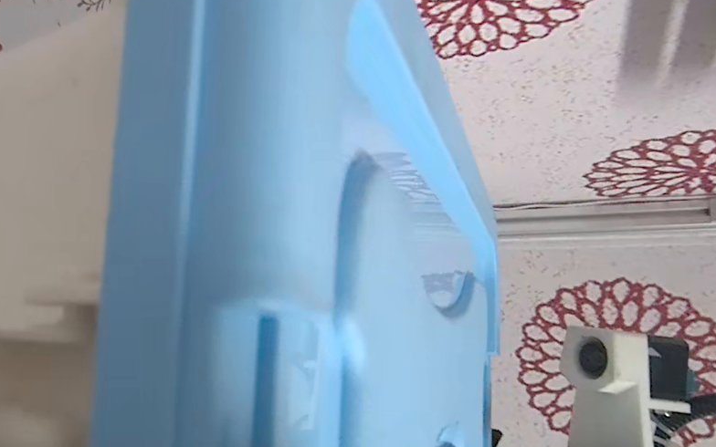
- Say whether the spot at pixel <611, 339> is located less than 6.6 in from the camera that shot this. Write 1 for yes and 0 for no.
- 0
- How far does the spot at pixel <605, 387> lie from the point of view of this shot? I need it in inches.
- Its depth is about 15.5 in.
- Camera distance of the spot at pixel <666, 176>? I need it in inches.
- Close to 35.4 in.
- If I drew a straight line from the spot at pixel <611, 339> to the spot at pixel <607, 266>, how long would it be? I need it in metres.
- Best guess: 0.584 m.
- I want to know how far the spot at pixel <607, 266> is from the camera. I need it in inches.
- Looks like 37.6 in.
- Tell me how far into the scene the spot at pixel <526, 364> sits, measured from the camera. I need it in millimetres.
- The spot at pixel <526, 364> sits about 945 mm away.
